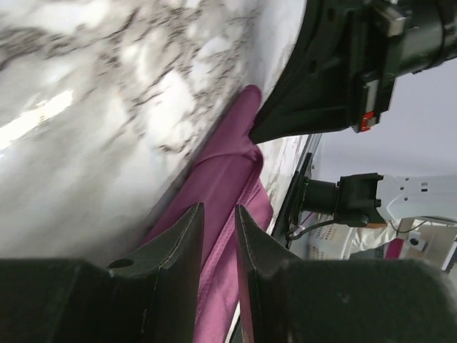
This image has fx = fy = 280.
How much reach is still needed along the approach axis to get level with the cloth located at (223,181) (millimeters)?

Around 42 millimeters forward.

